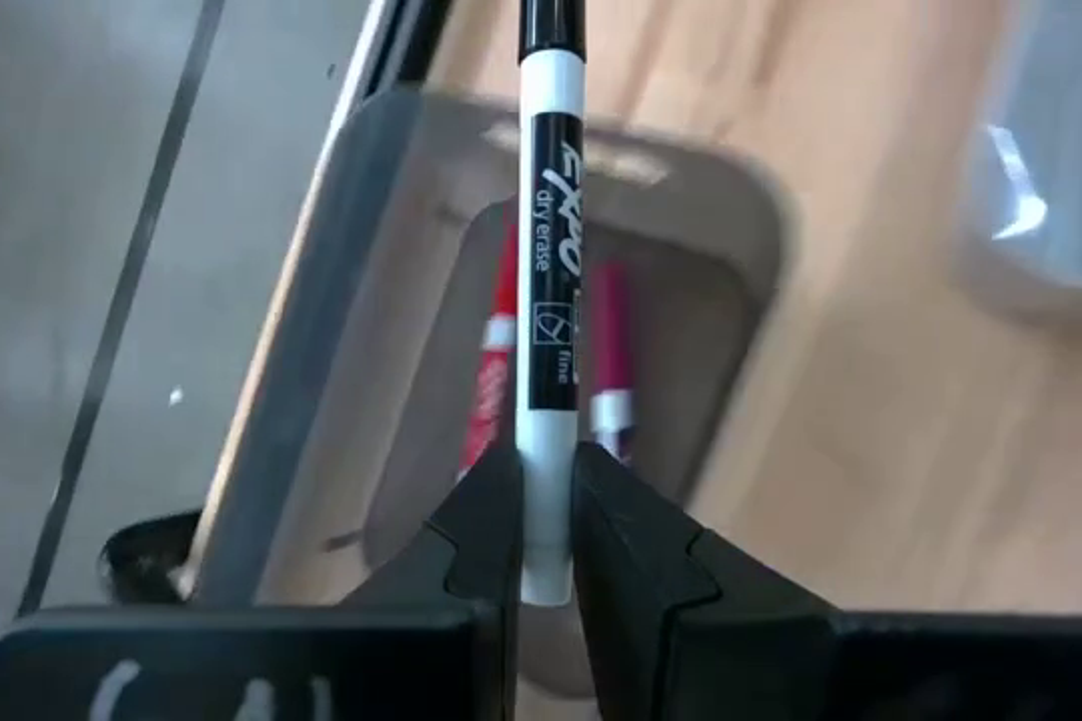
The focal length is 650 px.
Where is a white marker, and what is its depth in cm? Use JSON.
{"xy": [552, 161], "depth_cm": 10.3}
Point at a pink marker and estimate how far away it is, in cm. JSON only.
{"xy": [614, 379], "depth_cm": 23.7}
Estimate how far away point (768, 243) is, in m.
0.22
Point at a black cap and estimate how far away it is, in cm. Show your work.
Pixel: (546, 31)
Edges: (519, 31), (584, 31)
Size in pixels = 584 - 519 = 65 px
Physical size ≈ 1.1 cm
Depth = focal length · physical size / size in pixels = 650 · 1.1 / 65 = 11.0 cm
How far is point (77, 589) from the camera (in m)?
1.71
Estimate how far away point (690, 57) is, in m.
0.24
